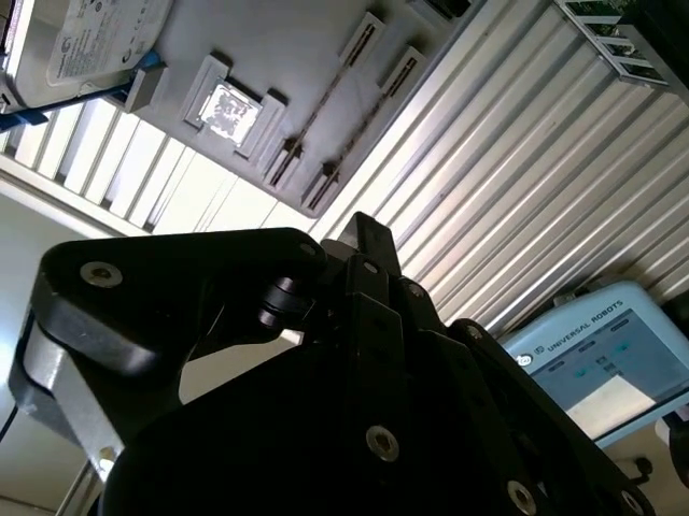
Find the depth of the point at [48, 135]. 34.0 centimeters
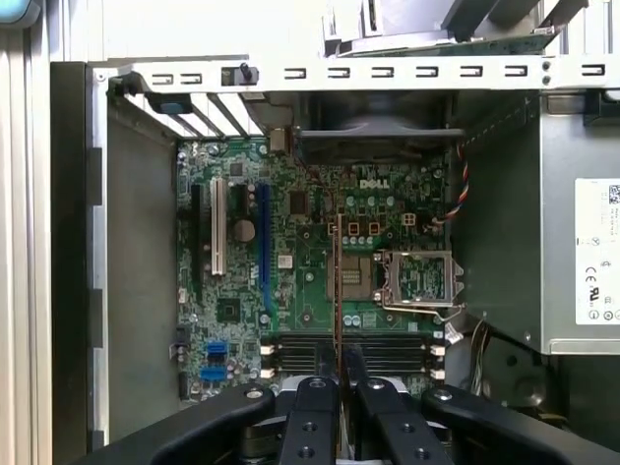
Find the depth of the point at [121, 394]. 26.9 centimeters
